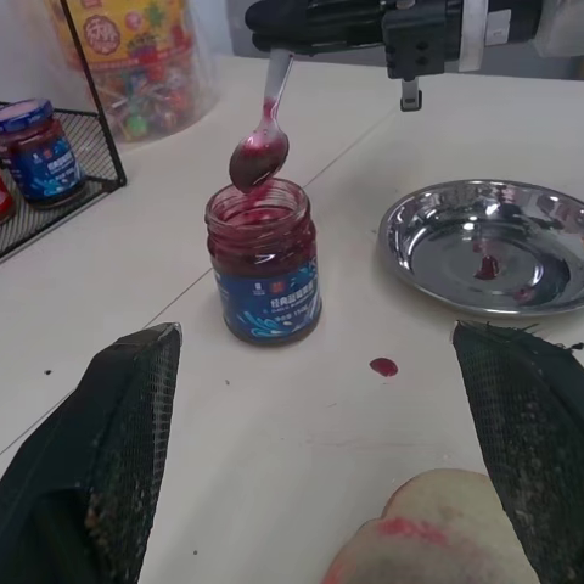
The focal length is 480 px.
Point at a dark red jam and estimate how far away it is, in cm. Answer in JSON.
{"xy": [260, 230], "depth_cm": 23.0}
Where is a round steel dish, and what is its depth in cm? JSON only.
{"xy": [495, 248], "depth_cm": 31.5}
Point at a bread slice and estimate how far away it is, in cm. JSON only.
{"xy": [444, 532], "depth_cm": 17.7}
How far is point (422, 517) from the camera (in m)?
0.18
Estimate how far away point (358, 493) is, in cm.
20.7
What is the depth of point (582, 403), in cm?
6.5
